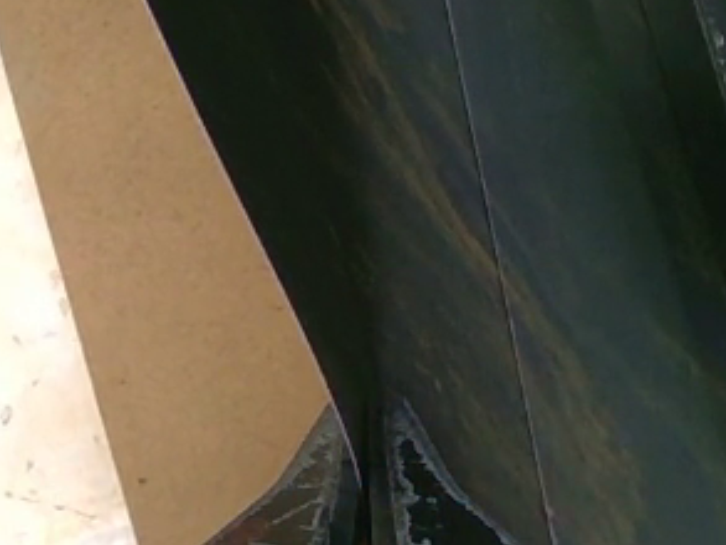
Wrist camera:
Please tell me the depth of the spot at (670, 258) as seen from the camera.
187 mm

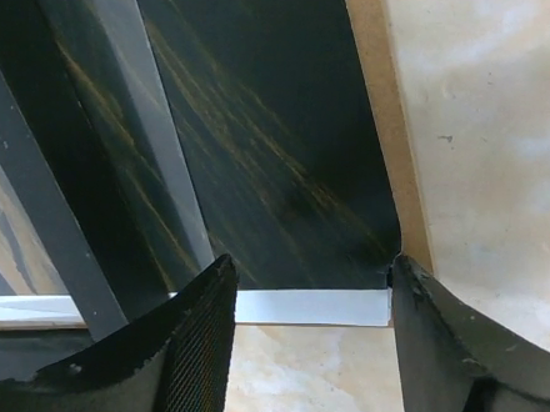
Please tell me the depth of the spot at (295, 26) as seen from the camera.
132 mm

